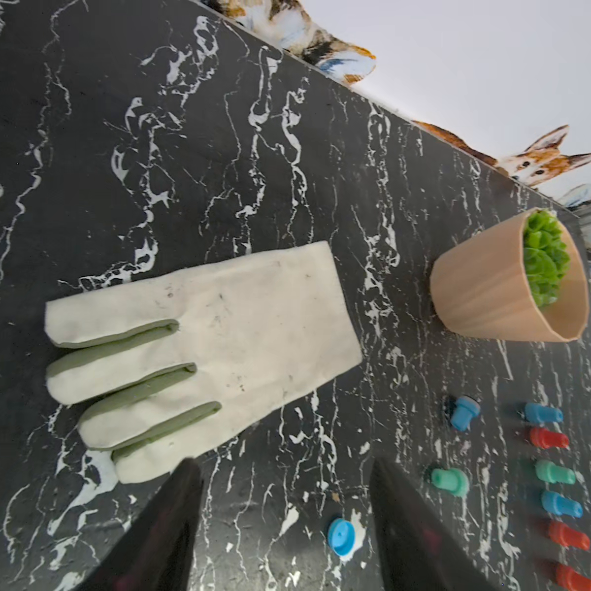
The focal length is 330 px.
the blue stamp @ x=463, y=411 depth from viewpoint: 0.399 m
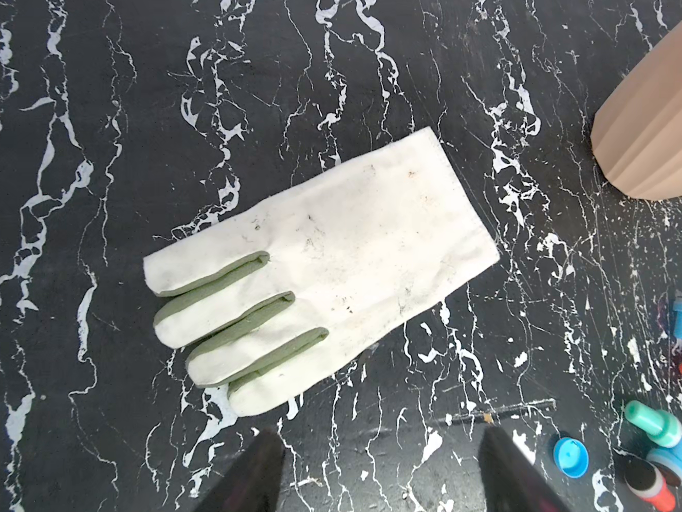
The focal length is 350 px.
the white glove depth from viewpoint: 0.271 m
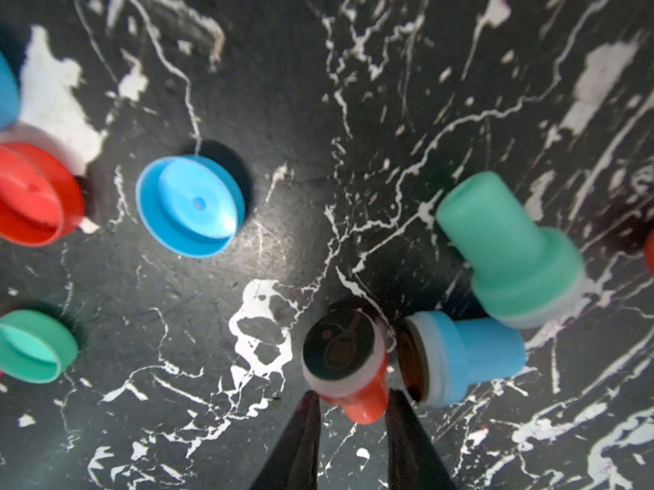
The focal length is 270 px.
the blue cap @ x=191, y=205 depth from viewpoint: 0.078 m
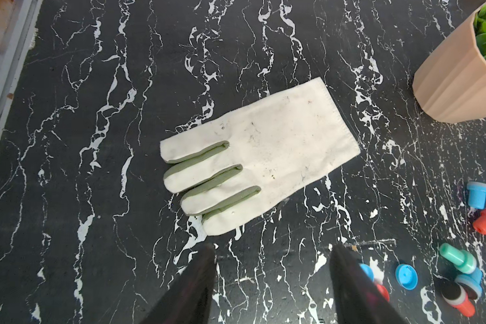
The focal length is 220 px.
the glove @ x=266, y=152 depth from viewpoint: 0.301 m
